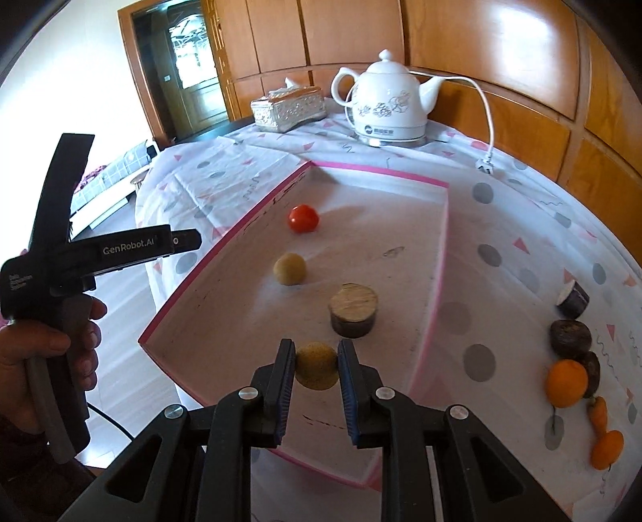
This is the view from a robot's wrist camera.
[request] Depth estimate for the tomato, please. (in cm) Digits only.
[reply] 23.5
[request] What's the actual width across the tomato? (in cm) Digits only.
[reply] 3.0
